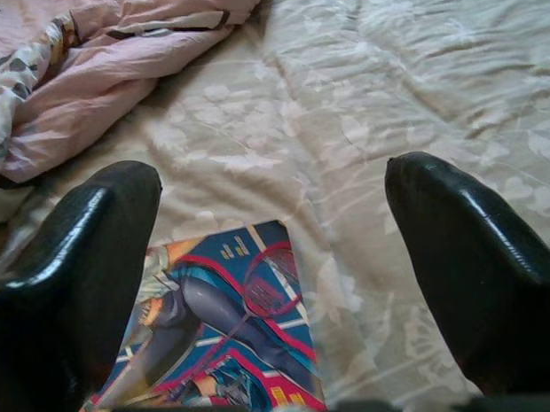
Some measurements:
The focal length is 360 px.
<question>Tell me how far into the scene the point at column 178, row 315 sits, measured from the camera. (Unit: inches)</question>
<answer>6.6</answer>
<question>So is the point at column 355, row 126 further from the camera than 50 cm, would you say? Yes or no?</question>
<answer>No.</answer>
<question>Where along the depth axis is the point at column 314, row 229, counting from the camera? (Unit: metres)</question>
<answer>0.202</answer>
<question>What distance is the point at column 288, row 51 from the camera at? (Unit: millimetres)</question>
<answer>320</answer>
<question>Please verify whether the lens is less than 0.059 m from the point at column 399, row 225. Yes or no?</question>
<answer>No.</answer>
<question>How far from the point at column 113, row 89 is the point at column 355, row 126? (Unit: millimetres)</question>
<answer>181</answer>
